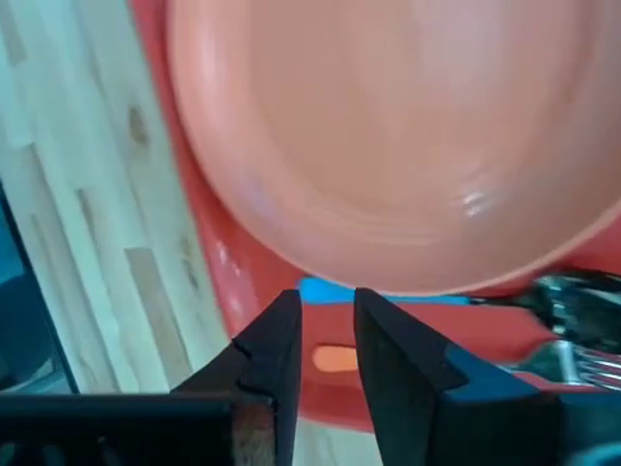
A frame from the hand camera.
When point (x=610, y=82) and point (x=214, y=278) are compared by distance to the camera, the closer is point (x=610, y=82).
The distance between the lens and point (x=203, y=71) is 25.3 centimetres.
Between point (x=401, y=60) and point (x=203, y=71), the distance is 11.7 centimetres.
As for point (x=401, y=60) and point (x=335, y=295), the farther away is point (x=335, y=295).
